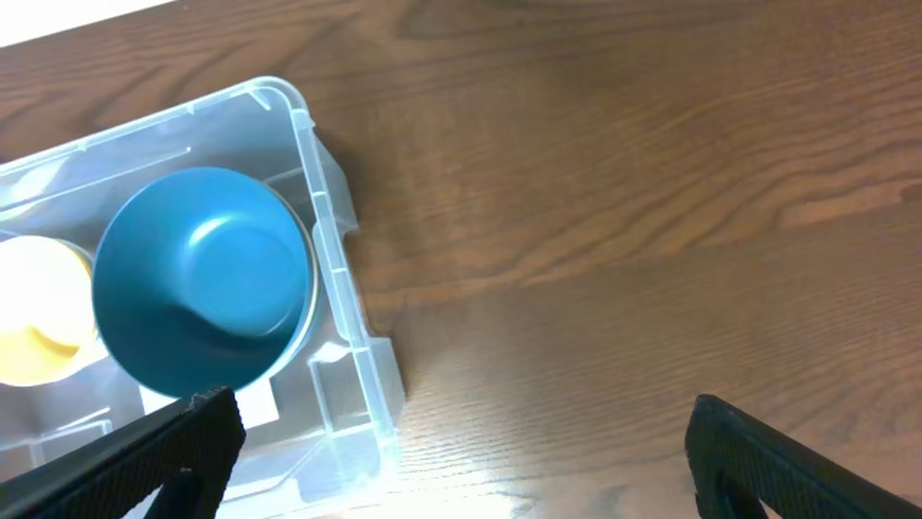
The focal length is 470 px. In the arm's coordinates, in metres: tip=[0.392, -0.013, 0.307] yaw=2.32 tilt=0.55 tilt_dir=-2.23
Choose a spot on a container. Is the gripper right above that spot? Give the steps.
Container: pixel (68, 209)
Going straight down, the gripper lands at: (492, 338)
Offset right in the image: about -0.339 m
Offset up in the image: about 0.101 m
Image right, in the arm's axes = (cos(yaw), sin(yaw)) = (cos(2.32), sin(2.32)) = (-0.681, 0.732)
Image up, in the arm's axes = (-sin(yaw), cos(yaw)) = (-0.732, -0.681)
Move = offset right * image right + offset up * image up = -0.339 * (-0.681, 0.732) + 0.101 * (-0.732, -0.681) = (0.157, -0.317) m
Target = tip + move = (0.392, -0.013) + (0.157, -0.317) = (0.549, -0.330) m
Length of the move = sqrt(0.157^2 + (-0.317)^2) = 0.354 m
Lined up (within 0.02 m)? 0.354 >= 0.02, so no
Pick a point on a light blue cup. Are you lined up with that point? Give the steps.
Light blue cup: pixel (206, 264)
Going straight down, the gripper lands at: (492, 338)
Offset right in the image: about -0.241 m
Offset up in the image: about 0.061 m
Image right, in the arm's axes = (cos(yaw), sin(yaw)) = (cos(2.32), sin(2.32)) = (-0.681, 0.732)
Image up, in the arm's axes = (-sin(yaw), cos(yaw)) = (-0.732, -0.681)
Move = offset right * image right + offset up * image up = -0.241 * (-0.681, 0.732) + 0.061 * (-0.732, -0.681) = (0.119, -0.218) m
Target = tip + move = (0.392, -0.013) + (0.119, -0.218) = (0.511, -0.231) m
Length of the move = sqrt(0.119^2 + (-0.218)^2) = 0.248 m
Lined up (within 0.02 m)? 0.248 >= 0.02, so no
